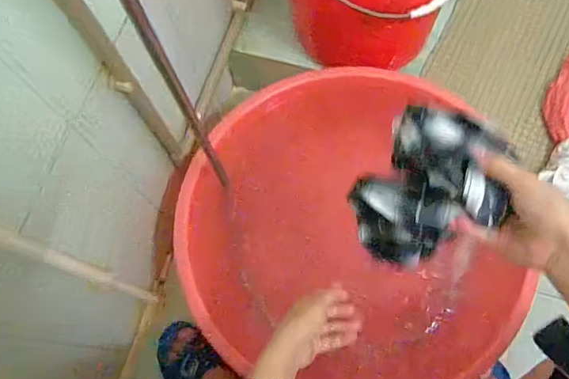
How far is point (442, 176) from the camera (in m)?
0.367
